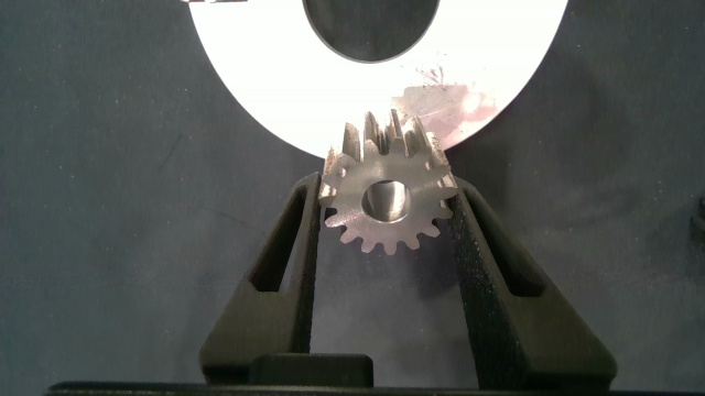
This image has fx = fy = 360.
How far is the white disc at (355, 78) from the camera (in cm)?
14.3
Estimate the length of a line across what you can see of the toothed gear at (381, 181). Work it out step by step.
Actual size ≈ 3.9 cm
Edges: (324, 172), (454, 193)
Size in the image = √((454 − 324)² + (193 − 172)²) = 132 px
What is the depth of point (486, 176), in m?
0.166
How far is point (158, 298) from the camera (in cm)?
22.3
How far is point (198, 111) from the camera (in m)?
0.161
